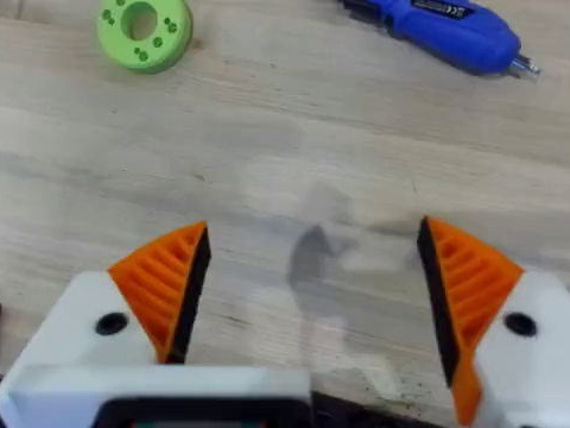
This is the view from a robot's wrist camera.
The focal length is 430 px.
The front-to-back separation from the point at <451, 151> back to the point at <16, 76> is 8 cm.
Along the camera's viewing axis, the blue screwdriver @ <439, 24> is 35 cm out.
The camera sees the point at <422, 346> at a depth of 38 cm.
